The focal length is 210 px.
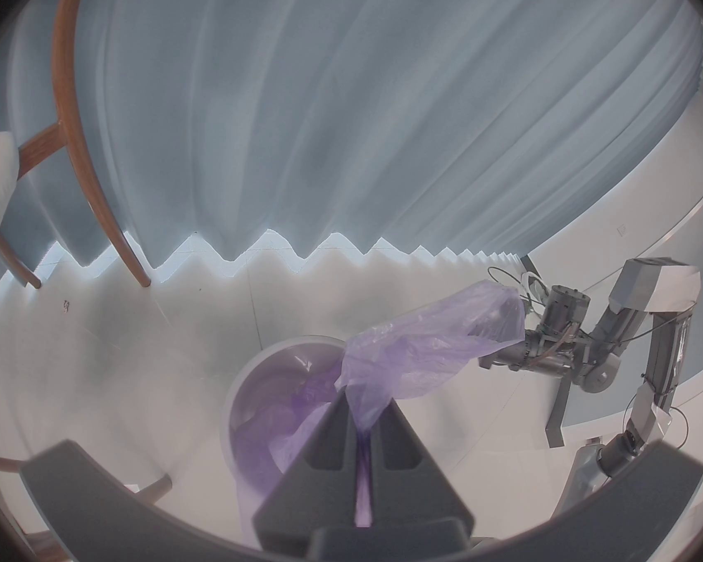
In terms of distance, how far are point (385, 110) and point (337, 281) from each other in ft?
1.581

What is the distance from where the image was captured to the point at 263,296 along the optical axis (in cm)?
52.1

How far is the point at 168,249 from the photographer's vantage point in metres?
0.390

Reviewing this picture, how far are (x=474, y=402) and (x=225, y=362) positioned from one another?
0.811 m

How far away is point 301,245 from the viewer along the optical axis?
572 mm

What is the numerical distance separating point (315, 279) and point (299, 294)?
7.6 cm

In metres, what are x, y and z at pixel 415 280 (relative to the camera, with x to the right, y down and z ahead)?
(0.257, -0.001, 0.840)

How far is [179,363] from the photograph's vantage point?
358 millimetres

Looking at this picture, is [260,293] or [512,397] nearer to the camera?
[260,293]

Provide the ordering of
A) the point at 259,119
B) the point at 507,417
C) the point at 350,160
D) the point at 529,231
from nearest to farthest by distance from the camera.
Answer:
the point at 259,119 → the point at 350,160 → the point at 507,417 → the point at 529,231

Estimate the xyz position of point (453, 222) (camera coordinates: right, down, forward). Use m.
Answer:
(0.363, -0.209, 0.705)

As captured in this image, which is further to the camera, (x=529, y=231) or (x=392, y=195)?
(x=529, y=231)

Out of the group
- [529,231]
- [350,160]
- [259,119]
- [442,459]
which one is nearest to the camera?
[259,119]

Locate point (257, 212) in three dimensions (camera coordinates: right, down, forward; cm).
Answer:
(-20.4, -14.9, 43.2)

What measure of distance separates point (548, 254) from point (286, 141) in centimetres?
229.7

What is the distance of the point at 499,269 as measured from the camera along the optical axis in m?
1.292

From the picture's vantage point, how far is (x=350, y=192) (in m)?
0.463

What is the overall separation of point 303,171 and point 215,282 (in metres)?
0.337

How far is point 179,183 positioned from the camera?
31.6 centimetres

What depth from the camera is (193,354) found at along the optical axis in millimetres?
381

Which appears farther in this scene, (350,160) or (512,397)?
(512,397)

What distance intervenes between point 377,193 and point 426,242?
322mm

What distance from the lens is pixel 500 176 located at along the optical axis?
20.96 inches
